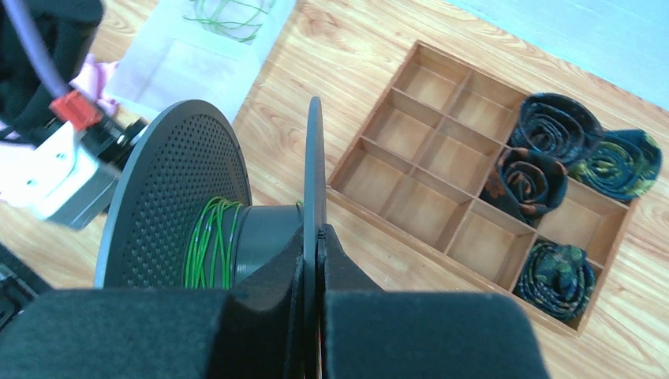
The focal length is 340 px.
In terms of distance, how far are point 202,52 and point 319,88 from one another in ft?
0.673

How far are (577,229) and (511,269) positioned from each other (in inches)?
4.74

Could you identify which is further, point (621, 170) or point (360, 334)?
point (621, 170)

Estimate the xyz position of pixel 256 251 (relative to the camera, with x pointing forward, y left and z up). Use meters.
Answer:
(0.160, 0.035, -0.030)

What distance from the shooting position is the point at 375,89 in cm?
52.4

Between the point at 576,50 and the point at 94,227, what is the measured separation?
2.485 ft

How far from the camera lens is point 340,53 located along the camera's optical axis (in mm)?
544

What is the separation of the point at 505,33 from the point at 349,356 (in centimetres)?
63.6

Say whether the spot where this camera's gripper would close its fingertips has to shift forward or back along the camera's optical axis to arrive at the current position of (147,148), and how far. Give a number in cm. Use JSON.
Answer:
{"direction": "back", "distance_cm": 2.3}

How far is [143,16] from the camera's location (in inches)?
22.81

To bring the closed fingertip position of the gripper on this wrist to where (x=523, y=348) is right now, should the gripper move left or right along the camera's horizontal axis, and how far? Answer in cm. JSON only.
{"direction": "right", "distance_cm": 2.3}

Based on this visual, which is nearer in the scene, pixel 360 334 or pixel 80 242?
pixel 360 334

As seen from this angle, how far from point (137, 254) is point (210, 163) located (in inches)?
2.65

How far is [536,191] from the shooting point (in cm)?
43.3

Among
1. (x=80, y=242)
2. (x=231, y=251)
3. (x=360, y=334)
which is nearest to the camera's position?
(x=360, y=334)

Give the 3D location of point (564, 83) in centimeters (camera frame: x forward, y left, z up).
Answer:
(51.3, -35.6, 15.9)

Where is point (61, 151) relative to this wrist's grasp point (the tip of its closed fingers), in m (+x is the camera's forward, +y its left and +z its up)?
(0.039, 0.145, 0.039)

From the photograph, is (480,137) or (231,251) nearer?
(231,251)

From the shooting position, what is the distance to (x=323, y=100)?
523 millimetres

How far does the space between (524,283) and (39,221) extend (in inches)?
26.27

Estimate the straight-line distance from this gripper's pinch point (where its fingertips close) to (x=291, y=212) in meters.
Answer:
0.033

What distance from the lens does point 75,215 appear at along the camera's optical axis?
0.190m

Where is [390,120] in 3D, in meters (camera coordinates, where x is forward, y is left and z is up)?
(0.507, -0.088, 0.100)

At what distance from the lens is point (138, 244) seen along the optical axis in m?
0.120

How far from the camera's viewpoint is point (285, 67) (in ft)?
1.776

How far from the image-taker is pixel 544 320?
396mm

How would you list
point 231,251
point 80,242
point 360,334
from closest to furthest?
point 360,334
point 231,251
point 80,242
